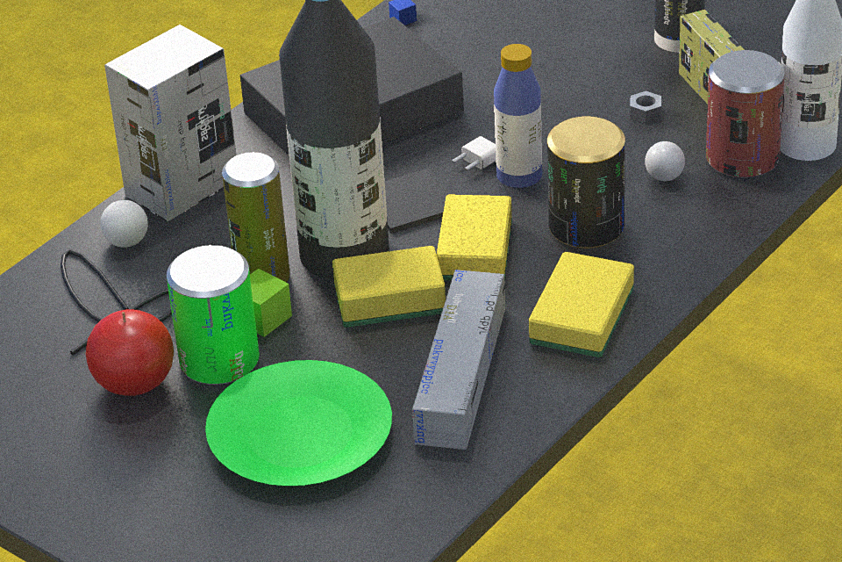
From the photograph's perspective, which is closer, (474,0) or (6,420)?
(6,420)

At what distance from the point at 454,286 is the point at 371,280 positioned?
8.2 centimetres

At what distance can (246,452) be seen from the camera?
6.743ft

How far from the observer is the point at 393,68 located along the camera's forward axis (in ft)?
8.02

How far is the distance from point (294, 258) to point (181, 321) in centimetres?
21.0

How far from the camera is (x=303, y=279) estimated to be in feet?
7.40

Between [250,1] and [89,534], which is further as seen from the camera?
[250,1]

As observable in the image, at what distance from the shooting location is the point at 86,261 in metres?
2.29

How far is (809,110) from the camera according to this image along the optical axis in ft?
7.64

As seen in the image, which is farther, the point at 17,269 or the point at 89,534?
the point at 17,269

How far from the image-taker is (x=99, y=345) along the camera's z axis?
2.10 meters

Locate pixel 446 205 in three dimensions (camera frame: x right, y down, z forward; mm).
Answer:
(25, -73, 2285)

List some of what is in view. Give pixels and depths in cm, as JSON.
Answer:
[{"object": "charger", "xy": [477, 154], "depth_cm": 237.4}]

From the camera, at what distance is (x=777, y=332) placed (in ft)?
11.69

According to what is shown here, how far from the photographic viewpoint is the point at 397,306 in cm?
218.9

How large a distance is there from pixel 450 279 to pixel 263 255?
0.594ft

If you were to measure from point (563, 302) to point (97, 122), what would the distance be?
207.5 centimetres

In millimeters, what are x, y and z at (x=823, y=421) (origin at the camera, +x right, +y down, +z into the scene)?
(585, 203, 3403)
